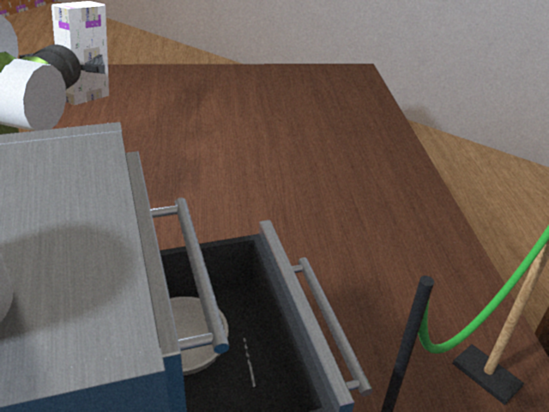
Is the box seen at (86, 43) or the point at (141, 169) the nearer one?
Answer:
point at (141, 169)
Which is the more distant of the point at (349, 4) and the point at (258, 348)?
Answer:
point at (349, 4)
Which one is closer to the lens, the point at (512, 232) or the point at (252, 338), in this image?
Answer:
point at (252, 338)
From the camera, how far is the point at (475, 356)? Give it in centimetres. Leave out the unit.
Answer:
95.0
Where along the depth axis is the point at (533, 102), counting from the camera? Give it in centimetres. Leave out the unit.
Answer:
280.1
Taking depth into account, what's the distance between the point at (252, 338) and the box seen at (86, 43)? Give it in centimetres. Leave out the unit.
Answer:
71.1
